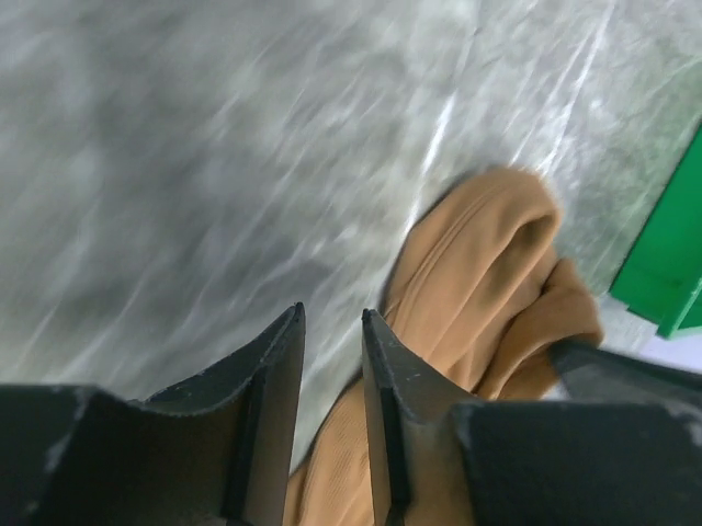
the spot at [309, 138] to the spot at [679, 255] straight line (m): 0.37
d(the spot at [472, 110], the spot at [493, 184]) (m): 0.03
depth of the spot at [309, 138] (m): 0.14
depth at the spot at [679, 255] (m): 0.36
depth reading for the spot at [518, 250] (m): 0.18
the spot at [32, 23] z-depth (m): 0.09
